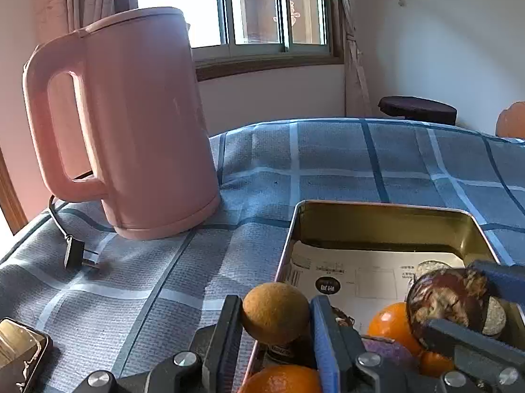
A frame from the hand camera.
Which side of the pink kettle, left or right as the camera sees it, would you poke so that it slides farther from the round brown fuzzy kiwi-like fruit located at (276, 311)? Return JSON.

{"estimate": "right"}

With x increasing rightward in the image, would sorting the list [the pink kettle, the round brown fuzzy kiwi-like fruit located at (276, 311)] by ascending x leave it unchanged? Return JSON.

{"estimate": "yes"}

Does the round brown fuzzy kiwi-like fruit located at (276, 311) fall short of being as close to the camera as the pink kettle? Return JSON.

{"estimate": "no"}

